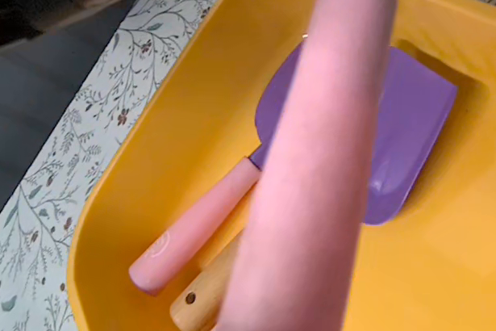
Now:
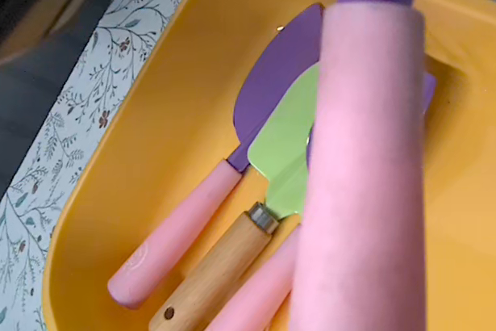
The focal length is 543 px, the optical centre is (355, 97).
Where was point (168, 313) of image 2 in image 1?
[190, 298]
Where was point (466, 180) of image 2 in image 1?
[481, 183]
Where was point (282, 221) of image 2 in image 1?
hidden
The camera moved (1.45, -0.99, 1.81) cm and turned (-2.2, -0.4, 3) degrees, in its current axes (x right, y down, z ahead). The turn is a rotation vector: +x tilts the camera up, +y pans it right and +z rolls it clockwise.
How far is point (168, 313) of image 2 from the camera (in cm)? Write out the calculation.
Same point in image 1: (190, 298)
Lens distortion: small, but non-square pixels can throw off triangulation
Depth ≈ 31.1 cm
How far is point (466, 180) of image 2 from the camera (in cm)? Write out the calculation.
Same point in image 1: (481, 183)
Lens distortion: small, but non-square pixels can throw off triangulation
Depth ≈ 25.8 cm
